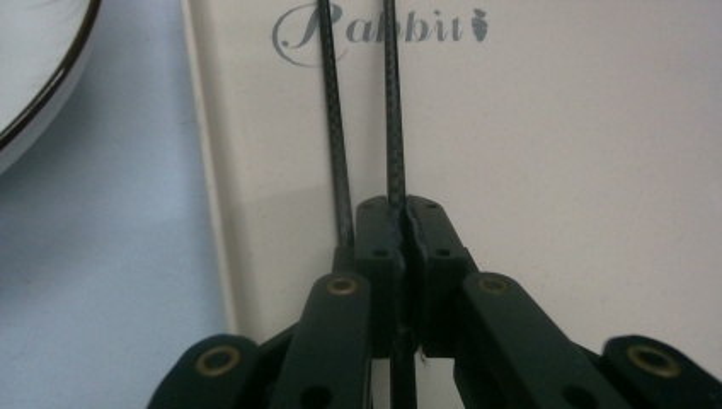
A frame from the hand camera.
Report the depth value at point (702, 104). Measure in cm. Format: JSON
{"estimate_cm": 19.4}

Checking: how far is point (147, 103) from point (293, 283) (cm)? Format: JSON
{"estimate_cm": 7.7}

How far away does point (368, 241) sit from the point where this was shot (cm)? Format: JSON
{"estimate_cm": 8.3}

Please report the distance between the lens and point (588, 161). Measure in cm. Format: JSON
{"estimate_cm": 16.0}

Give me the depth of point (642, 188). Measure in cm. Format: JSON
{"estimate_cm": 16.3}

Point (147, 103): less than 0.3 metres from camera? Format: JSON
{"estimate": true}

